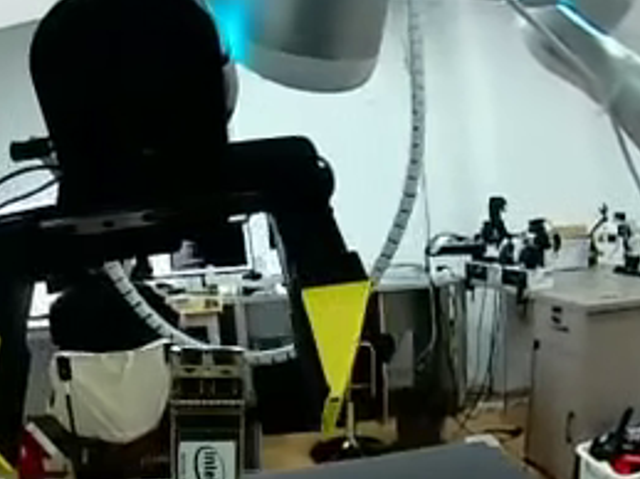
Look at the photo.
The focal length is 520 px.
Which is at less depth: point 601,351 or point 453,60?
point 601,351
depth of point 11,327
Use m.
0.15 meters
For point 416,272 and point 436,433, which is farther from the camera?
point 416,272
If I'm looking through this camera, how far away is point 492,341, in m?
2.78 meters
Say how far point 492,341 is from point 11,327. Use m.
2.89 meters
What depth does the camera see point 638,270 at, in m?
2.58 meters
